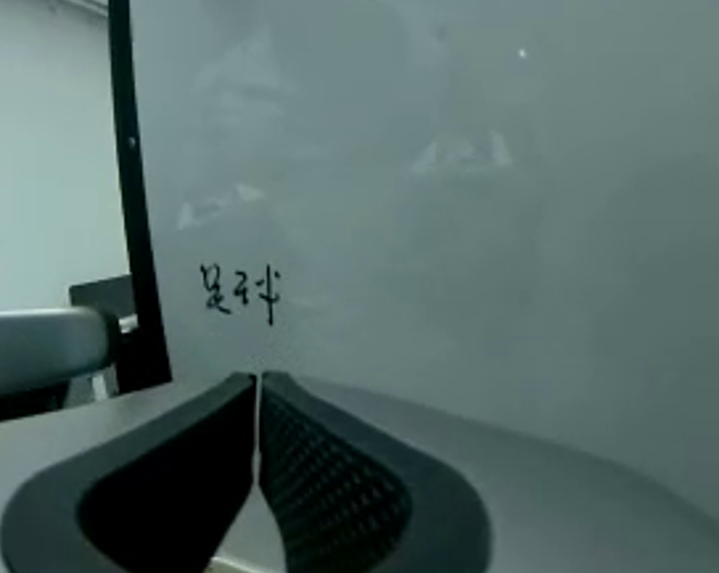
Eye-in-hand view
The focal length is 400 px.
Question: Of the two, point (331, 186) and point (130, 328), which one is farther back?
Answer: point (130, 328)

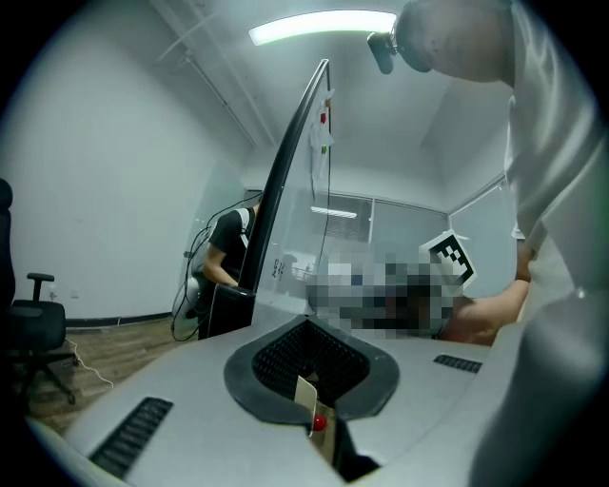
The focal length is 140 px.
Question: Of the two, point (272, 203) and point (175, 195), which one is farther back?
Answer: point (175, 195)

